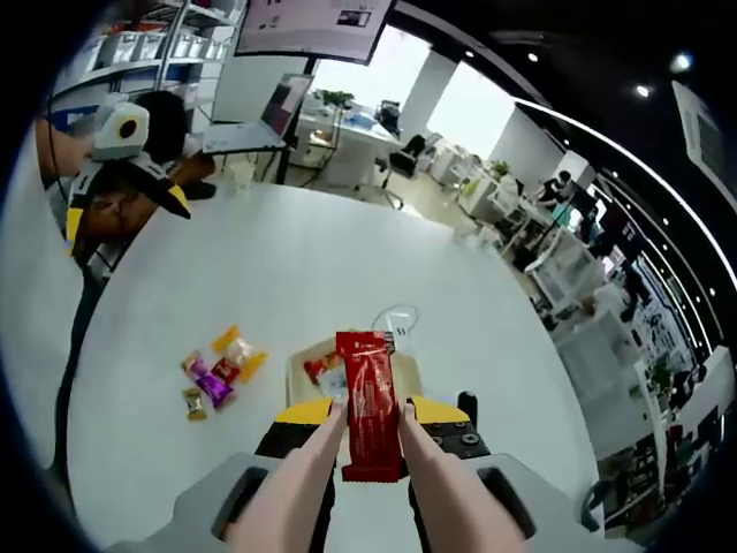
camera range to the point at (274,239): 0.5 m
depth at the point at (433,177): 4.3 m
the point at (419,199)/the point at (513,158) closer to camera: The point at (419,199)
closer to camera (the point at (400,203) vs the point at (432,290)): The point at (432,290)
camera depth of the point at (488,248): 0.9 m
